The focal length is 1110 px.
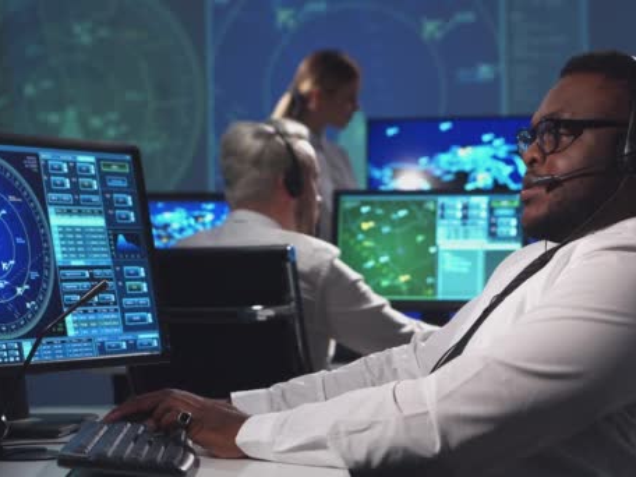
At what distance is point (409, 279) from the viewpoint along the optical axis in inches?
122

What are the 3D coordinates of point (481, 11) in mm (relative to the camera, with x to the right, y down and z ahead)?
(811, -1121, 5460)

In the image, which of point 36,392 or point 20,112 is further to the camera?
point 20,112

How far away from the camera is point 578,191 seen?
1410 millimetres

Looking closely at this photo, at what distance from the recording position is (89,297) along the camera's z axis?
1532mm

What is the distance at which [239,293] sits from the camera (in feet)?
6.98

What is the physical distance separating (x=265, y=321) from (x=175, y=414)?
2.56 ft

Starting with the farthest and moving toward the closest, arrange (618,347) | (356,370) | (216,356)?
(216,356) > (356,370) > (618,347)

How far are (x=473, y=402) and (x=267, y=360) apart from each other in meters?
1.04

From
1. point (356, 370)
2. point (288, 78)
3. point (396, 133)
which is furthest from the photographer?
point (288, 78)

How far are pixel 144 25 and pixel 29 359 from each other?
4512 millimetres

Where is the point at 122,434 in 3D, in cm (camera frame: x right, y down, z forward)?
(-22, 22, 128)

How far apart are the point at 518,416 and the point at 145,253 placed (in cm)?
75

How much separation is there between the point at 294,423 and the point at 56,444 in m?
0.40

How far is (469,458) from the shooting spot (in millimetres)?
1160

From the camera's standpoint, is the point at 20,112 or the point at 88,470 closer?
the point at 88,470

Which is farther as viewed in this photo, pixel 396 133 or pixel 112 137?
pixel 112 137

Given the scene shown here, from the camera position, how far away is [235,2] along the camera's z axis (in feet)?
18.6

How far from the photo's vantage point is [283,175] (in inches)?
103

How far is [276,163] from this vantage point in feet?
8.57

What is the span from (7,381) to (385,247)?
5.32 feet

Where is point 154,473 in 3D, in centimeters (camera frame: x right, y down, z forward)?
(-17, 25, 118)

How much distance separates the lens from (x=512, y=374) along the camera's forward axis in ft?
3.76
